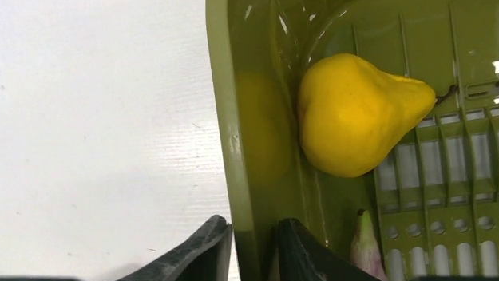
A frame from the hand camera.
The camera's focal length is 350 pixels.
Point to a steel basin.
Not in view.
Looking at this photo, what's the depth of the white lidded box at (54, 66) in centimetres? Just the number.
No white lidded box visible.
Work out how far the basin at (243, 136) is from the camera's viewpoint. (in centimetres) Just the number.
12.4
Where in the image do you see the yellow pear, and how far from the camera (in centimetres)?
(354, 113), 18.3 centimetres
